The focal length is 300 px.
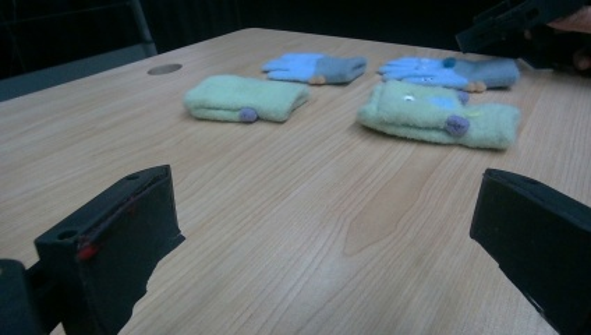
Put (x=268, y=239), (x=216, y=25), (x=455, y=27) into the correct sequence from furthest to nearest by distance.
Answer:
(x=216, y=25), (x=455, y=27), (x=268, y=239)

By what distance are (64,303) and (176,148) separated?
21.0cm

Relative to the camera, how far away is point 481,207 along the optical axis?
8.4 cm

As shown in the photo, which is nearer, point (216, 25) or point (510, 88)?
point (510, 88)

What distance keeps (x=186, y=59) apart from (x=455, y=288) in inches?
18.79

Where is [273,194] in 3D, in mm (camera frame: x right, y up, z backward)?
(-14, -18, -199)

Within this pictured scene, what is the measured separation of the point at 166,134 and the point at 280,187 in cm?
13.8

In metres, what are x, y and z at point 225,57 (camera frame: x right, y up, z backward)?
(-0.109, 0.169, -0.465)

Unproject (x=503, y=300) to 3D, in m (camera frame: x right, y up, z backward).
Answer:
(0.091, -0.058, -0.132)

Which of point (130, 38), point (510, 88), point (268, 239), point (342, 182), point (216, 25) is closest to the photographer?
point (268, 239)

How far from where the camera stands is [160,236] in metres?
0.083

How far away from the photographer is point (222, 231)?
17.7 cm

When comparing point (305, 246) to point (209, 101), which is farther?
point (209, 101)

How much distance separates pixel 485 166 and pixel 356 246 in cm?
11.7

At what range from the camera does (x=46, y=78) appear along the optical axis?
1.206 metres

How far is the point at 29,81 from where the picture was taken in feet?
3.825

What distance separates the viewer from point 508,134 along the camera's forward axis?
214 millimetres

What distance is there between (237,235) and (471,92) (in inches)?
10.65

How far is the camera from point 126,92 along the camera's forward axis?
378 millimetres

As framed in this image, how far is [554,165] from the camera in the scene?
0.665ft

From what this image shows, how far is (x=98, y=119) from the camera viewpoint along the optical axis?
319 mm

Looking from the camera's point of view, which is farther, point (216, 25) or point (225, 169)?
point (216, 25)

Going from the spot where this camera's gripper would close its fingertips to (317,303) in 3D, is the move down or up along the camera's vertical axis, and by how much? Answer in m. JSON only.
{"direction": "down", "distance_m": 0.054}

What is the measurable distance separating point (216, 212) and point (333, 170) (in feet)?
0.279

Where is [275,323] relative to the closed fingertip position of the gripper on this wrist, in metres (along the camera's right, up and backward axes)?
(-0.018, -0.060, -0.018)

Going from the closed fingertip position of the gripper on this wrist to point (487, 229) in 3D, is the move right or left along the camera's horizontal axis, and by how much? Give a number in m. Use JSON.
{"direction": "right", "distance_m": 0.043}

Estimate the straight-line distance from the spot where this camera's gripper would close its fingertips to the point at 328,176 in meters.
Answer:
0.098
